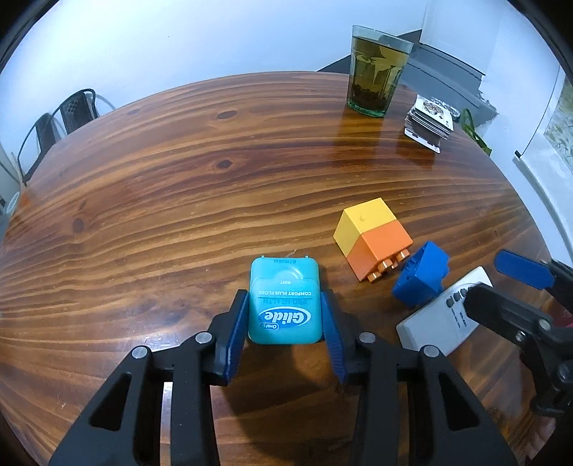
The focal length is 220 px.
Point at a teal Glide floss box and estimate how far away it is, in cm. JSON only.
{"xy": [285, 303], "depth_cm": 11.0}
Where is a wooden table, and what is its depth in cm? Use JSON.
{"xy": [179, 201], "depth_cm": 17.0}
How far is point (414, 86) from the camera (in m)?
1.013
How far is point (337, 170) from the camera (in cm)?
19.4
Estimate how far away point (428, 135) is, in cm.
23.6
